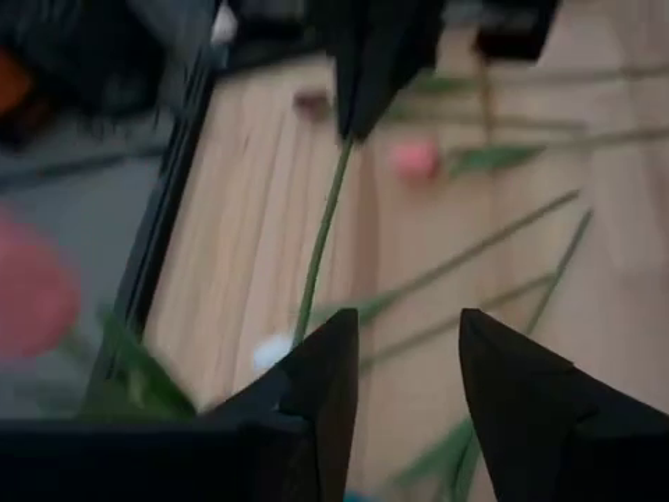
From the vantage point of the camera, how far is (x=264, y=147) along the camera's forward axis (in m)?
0.582

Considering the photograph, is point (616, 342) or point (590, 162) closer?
point (616, 342)

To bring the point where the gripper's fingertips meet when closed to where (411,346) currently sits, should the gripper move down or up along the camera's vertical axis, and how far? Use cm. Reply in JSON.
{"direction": "down", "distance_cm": 6.3}

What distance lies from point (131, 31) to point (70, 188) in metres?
0.817

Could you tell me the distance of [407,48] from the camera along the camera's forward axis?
9.72 inches

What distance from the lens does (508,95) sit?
0.464 meters

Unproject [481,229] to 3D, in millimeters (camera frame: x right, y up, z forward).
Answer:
(137, 20, 410)

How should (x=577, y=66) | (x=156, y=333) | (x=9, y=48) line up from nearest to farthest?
(x=577, y=66) < (x=156, y=333) < (x=9, y=48)

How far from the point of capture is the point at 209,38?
0.715 metres

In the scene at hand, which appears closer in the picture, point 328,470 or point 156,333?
point 328,470

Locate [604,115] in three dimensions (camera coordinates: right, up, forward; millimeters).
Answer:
(258, 130, 410)

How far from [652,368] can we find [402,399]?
0.191m

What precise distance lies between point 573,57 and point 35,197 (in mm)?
2589

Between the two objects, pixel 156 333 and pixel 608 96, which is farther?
pixel 156 333

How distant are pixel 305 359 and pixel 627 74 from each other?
0.488 meters

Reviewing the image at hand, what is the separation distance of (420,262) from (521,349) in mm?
346

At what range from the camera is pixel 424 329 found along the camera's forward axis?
39.1 cm

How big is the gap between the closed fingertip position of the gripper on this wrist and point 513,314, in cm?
29.0

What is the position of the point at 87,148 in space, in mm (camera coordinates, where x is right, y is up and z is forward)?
(-1244, 517, 2384)

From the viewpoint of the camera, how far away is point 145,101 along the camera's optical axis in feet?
7.552

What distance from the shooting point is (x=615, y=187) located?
1.229ft

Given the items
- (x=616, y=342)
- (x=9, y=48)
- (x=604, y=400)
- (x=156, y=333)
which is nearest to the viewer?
(x=604, y=400)

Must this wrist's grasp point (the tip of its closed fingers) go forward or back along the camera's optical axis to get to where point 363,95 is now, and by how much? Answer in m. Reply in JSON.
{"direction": "forward", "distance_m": 0.123}

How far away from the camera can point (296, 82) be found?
0.614 meters

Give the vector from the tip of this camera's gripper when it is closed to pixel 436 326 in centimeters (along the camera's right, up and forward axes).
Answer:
(7.0, -4.6, 27.9)

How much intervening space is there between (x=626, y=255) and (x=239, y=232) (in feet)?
1.298

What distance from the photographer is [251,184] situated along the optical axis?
1.840 ft
